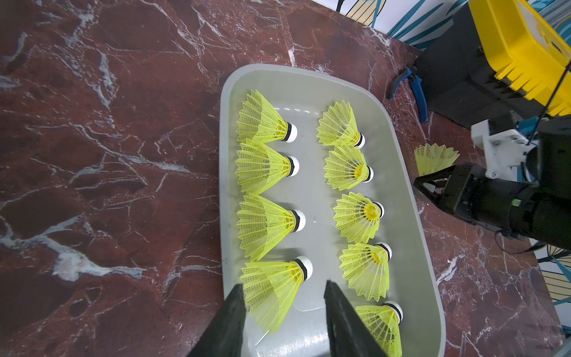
Q: The point at (460, 89) and the point at (177, 33): which one is nearer to the camera?
A: point at (177, 33)
Q: How far away does the point at (72, 301) sit from the point where this was shot in mm?
A: 169
Q: Guess how far the point at (166, 297) is from the lens. Measure in mm.
A: 194
Q: Compute the depth of the point at (262, 178) in camera coordinates. Measure in mm.
A: 217
Q: Looking at this photo, what's the depth of the point at (108, 145) in mm?
A: 209
Q: Is the point at (483, 34) nearer than 200 millimeters to the camera or not? Reply YES or NO.
A: NO.
Q: Distance, the point at (108, 145) to the point at (483, 34) in mm?
A: 613
